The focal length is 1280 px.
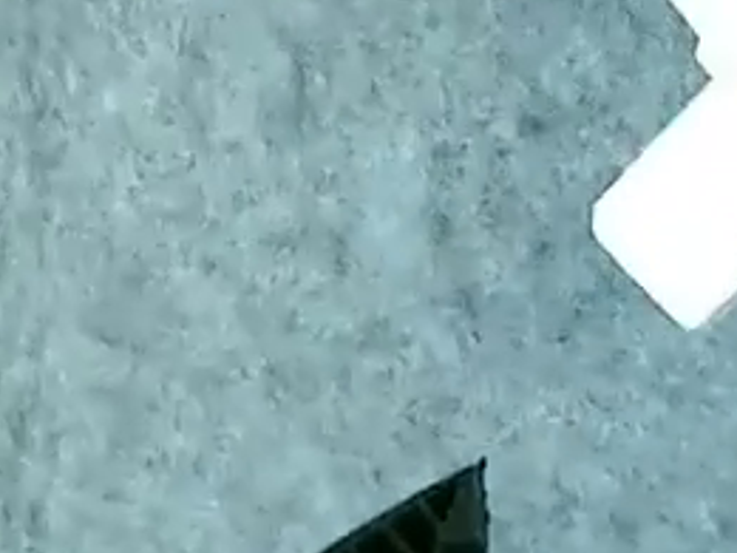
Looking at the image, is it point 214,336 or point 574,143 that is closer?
point 574,143

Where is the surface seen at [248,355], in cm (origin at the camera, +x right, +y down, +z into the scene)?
(-1.9, 1.3, 21.3)

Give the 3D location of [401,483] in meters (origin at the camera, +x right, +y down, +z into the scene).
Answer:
(0.005, 0.034, 0.210)

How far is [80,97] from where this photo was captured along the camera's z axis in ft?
0.690

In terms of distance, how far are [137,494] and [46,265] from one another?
43 millimetres

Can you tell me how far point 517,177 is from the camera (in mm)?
187

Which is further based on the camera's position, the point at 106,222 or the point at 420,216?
the point at 106,222

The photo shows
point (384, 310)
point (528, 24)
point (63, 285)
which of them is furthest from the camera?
point (63, 285)

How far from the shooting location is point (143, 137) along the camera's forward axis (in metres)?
0.209

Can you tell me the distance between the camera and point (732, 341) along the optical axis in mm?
183

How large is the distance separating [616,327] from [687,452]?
2.2cm

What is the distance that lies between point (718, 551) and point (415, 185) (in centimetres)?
7.4

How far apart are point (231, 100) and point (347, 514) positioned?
0.231 ft

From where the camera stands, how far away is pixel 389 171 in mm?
195

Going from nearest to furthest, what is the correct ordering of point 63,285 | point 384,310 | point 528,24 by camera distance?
point 528,24 < point 384,310 < point 63,285

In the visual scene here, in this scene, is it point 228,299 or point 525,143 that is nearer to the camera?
point 525,143

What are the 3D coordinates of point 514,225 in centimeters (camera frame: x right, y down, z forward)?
(2.2, -0.8, 19.0)

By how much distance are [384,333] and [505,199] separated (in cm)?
3.0

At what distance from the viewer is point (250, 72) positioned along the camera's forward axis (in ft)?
0.650

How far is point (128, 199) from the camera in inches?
8.38

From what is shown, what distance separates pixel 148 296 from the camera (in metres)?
0.217

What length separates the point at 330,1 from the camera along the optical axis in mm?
190

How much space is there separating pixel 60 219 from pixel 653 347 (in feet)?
0.324
